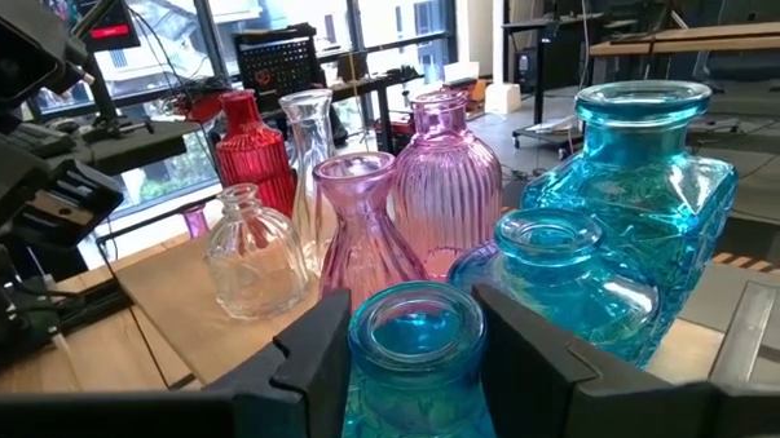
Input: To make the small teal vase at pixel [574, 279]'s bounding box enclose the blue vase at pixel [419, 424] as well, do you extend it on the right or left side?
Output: Left.
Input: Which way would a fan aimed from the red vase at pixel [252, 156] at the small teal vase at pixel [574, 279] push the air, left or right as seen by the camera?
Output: Right.
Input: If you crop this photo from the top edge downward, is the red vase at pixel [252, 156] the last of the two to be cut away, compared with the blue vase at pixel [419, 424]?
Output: No.
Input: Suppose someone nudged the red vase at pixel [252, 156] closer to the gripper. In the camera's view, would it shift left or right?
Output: Right.
